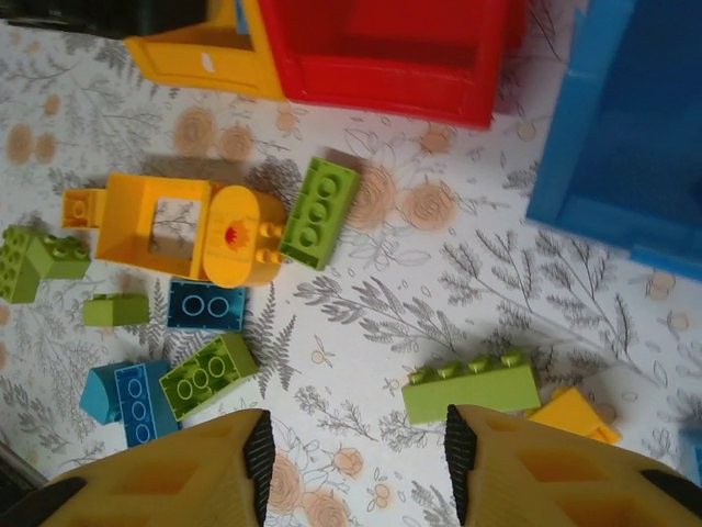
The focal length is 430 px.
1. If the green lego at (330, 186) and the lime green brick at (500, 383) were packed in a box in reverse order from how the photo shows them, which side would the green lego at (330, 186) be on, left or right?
right
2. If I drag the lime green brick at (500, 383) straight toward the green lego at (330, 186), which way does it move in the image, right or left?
left
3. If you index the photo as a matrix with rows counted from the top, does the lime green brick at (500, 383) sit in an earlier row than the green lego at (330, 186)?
no
